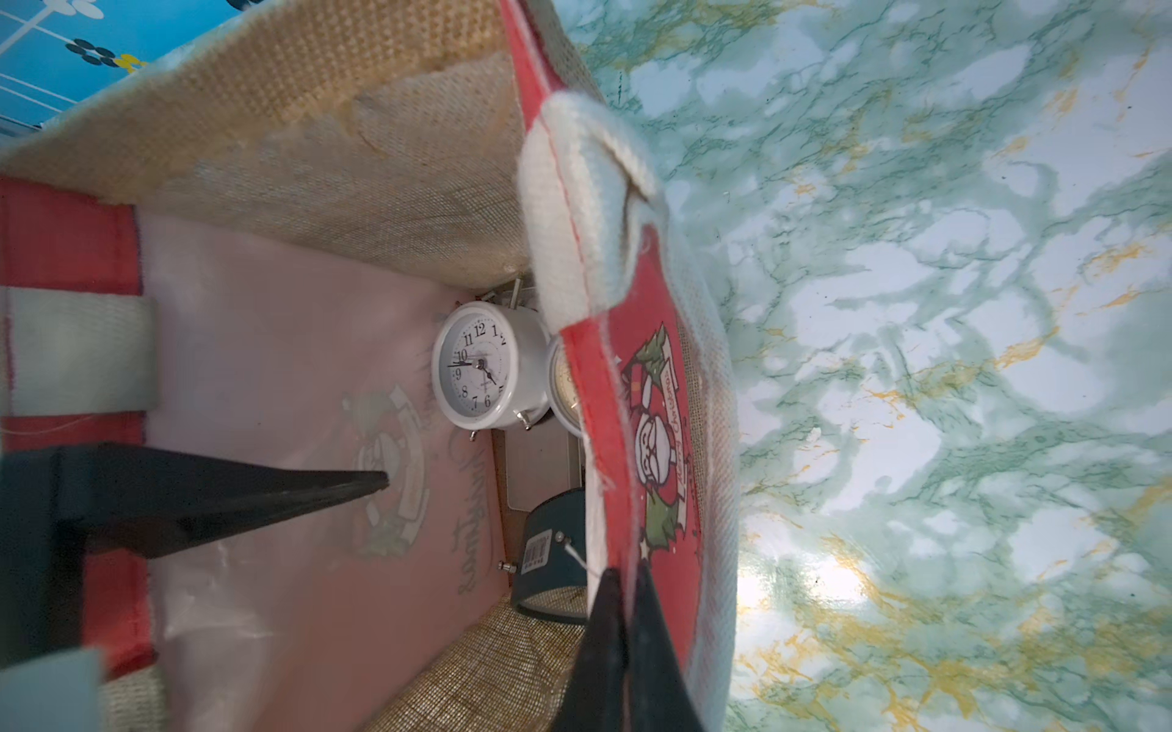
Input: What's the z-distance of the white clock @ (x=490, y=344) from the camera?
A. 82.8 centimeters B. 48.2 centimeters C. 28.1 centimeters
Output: C
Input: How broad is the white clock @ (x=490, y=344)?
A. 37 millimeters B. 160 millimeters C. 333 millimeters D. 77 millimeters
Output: D
